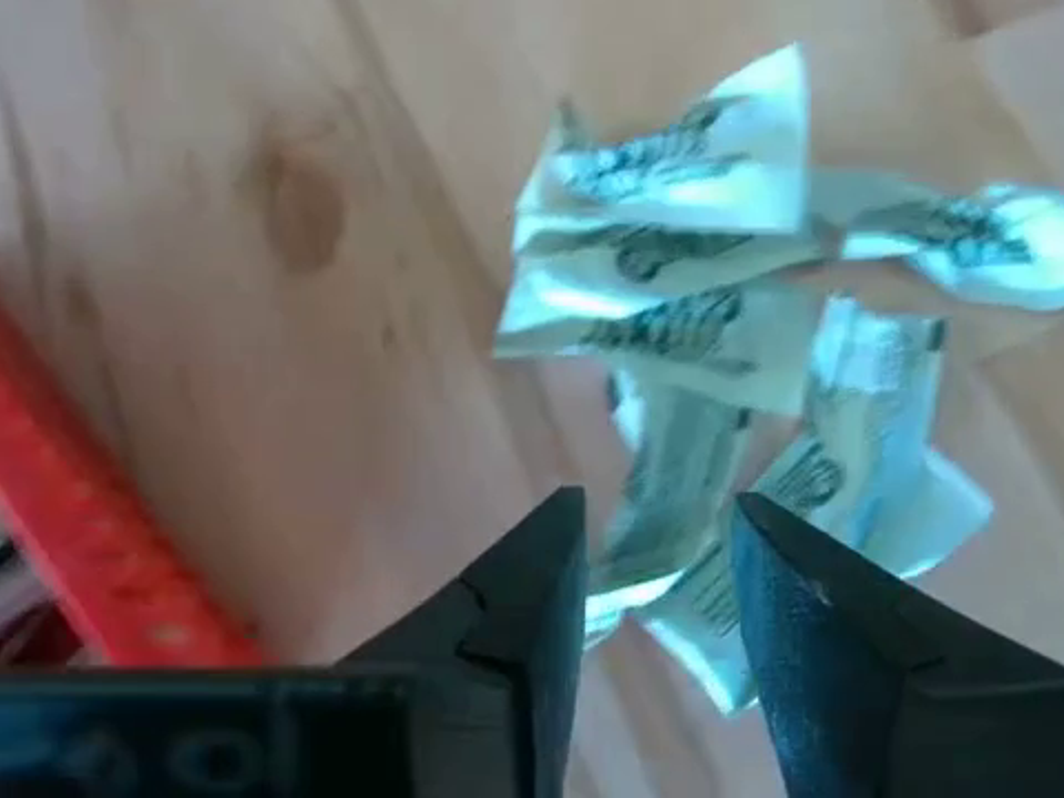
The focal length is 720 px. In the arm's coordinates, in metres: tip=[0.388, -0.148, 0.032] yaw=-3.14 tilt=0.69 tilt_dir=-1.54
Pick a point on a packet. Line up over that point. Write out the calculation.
Packet: pixel (670, 479)
Going straight down, the gripper lands at: (664, 547)
Error right in the picture ≈ 0.001 m
Error up in the picture ≈ 0.013 m
Picture right, in the arm's axes = (cos(yaw), sin(yaw)) = (cos(-3.14), sin(-3.14)) = (-1.000, -0.002)
Picture up, in the arm's axes = (-sin(yaw), cos(yaw)) = (0.002, -1.000)
Move = error right × picture right + error up × picture up = 0.001 × (-1.000, -0.002) + 0.013 × (0.002, -1.000) = (-0.001, -0.013) m
Target = tip + move = (0.388, -0.148) + (-0.001, -0.013) = (0.387, -0.161) m
Length of the move = √((-0.001)² + (-0.013)²) = 0.013 m
Lined up already (within 0.02 m)? 0.013 < 0.02, so yes
